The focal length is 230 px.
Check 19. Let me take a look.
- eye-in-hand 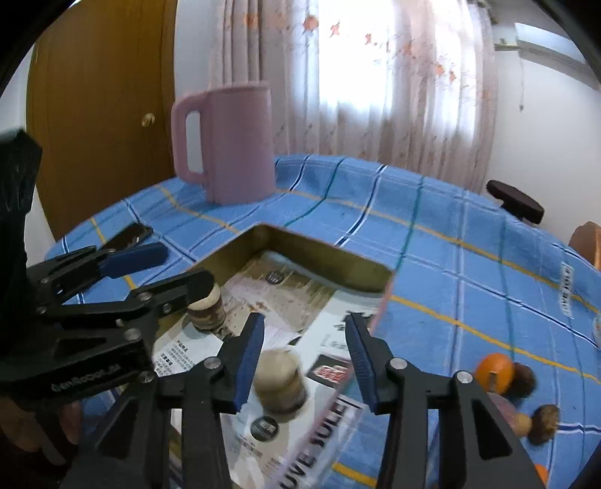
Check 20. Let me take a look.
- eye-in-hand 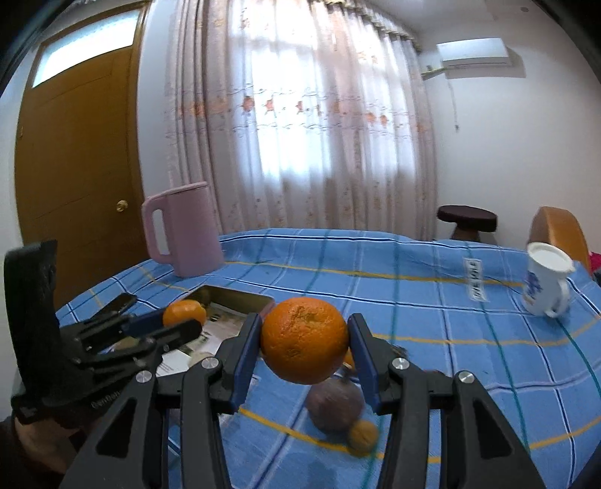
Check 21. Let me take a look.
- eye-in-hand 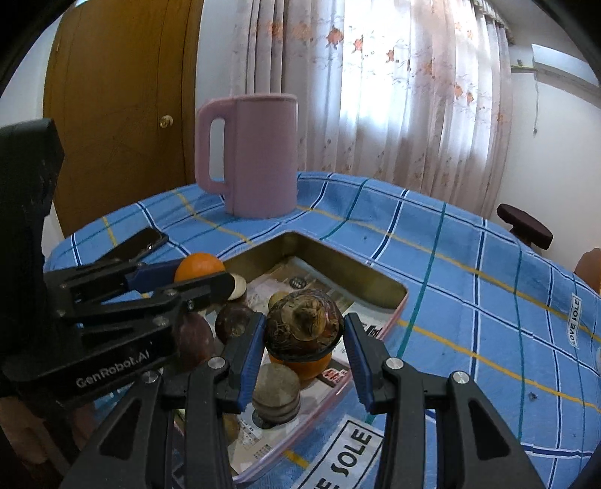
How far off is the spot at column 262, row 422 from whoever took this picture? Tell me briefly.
Maybe 5.1 inches.
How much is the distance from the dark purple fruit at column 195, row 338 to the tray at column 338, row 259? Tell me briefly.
About 6.1 inches, straight-line.
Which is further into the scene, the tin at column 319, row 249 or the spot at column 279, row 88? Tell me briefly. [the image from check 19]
I'd go with the spot at column 279, row 88.
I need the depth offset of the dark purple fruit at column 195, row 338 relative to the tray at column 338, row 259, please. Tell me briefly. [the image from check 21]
That's about -3.8 inches.
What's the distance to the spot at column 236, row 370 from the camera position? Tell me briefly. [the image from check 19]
The spot at column 236, row 370 sits about 2.9 inches away.
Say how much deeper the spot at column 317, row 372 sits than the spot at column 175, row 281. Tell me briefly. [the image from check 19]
About 1.7 inches further away.
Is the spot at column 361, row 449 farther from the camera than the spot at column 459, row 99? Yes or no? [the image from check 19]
no
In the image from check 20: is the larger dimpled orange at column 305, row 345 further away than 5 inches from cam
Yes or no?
no
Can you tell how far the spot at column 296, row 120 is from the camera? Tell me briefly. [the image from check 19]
Close to 36.1 inches.
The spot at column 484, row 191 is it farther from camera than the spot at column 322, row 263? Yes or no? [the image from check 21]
yes
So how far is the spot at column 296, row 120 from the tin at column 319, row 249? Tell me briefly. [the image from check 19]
Straight line: 37.0 inches.
